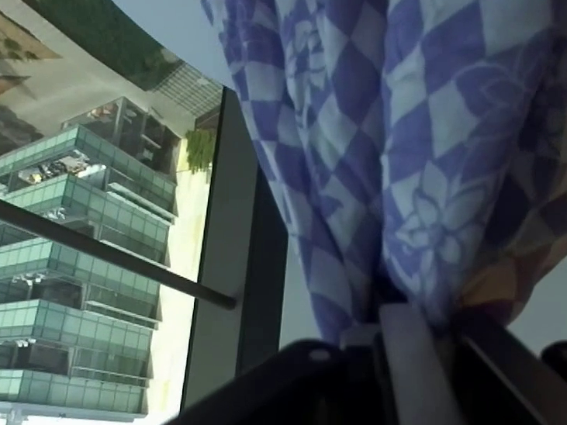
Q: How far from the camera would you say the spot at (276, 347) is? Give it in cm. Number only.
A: 152.0
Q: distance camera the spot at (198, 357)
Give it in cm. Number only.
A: 166.7
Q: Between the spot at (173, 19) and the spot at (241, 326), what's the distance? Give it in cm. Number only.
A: 101.4
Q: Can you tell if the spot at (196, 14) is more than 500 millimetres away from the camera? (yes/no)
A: Yes
